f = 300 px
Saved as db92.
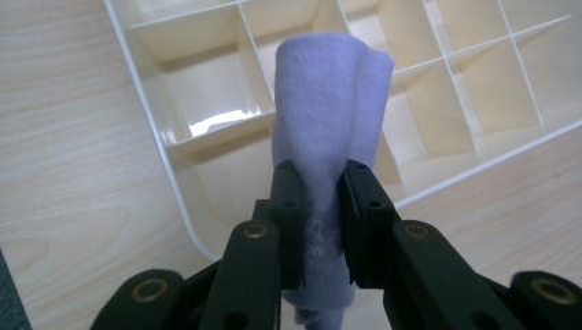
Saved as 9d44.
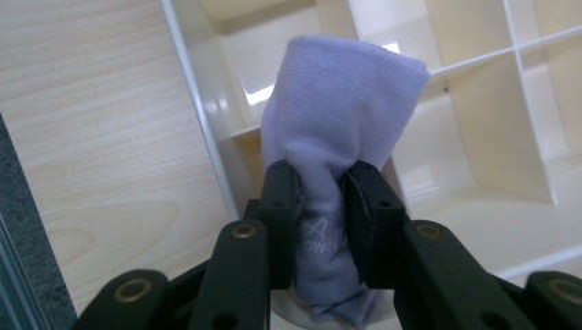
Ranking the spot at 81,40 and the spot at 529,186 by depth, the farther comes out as the spot at 81,40.
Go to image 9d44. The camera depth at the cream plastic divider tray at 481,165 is 155mm.
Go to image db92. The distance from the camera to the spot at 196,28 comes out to 171mm.
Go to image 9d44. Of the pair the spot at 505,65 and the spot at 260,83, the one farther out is the spot at 260,83.
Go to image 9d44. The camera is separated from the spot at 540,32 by 161mm.
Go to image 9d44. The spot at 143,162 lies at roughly 157mm from the camera.
